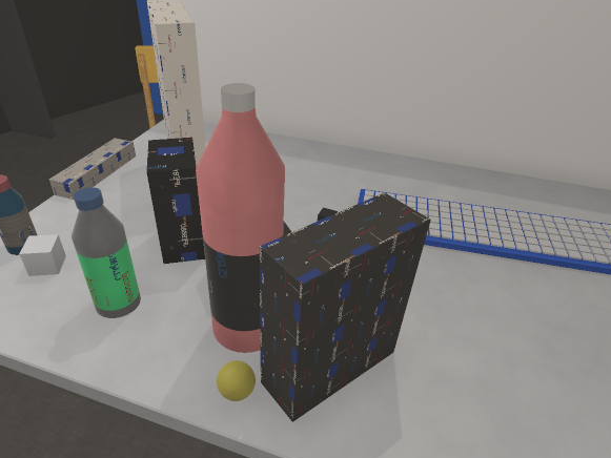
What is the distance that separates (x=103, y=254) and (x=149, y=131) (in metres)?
0.60

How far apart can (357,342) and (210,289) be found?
0.17m

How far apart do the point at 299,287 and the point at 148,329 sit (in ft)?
0.97

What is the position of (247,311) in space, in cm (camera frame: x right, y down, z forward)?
(-6.6, 9.3, 49.4)

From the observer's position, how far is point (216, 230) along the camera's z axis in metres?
0.43

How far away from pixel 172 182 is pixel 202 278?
0.15m

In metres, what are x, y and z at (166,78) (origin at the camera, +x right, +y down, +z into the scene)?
(-0.215, -0.232, 0.671)

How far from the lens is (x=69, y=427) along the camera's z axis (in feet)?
4.43

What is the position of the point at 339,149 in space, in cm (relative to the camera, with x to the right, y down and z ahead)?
(7.3, -17.8, 100.3)

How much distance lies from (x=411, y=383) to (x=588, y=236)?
0.44 m

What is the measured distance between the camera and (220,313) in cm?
50.7

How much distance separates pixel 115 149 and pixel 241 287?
1.844 feet

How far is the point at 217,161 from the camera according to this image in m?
0.40

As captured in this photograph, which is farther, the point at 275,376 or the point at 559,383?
the point at 559,383

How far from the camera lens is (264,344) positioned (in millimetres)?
454

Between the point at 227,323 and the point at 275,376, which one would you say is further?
the point at 227,323

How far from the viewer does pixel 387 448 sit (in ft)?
1.49

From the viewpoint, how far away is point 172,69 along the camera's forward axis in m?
0.67

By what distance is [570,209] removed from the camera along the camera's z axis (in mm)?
848

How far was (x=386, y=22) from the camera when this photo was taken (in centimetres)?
85.5
